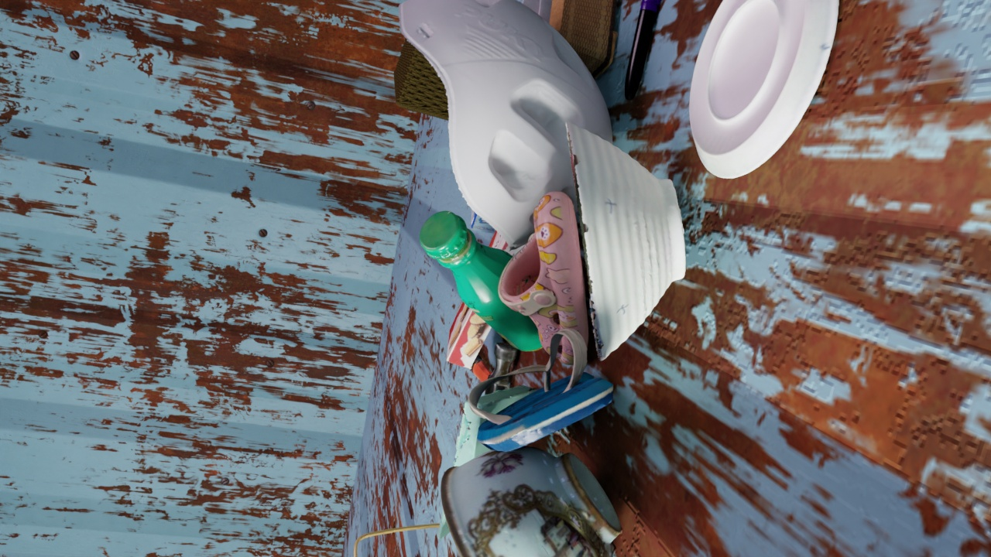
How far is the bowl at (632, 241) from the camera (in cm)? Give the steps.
Endpoints: (571, 124), (601, 360)
Actual size: about 17.6 cm
Apparent size = sqrt((601 - 571)^2 + (360 - 124)^2) = 238 px
Focal length: about 710 px
Distance from the camera = focal length * actual size / apparent size = 710 * 17.6 / 238 = 52.5 cm
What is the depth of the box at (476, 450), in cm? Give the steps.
Endpoints: (525, 386), (438, 538)
Actual size: about 18.1 cm
Apparent size = sqrt((525 - 438)^2 + (538 - 386)^2) = 175 px
Distance from the camera = focal length * actual size / apparent size = 710 * 18.1 / 175 = 73.4 cm
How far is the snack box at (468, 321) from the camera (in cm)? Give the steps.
Endpoints: (492, 233), (479, 355)
Actual size: about 16.5 cm
Apparent size = sqrt((492 - 479)^2 + (355 - 233)^2) = 123 px
Distance from the camera = focal length * actual size / apparent size = 710 * 16.5 / 123 = 95.2 cm
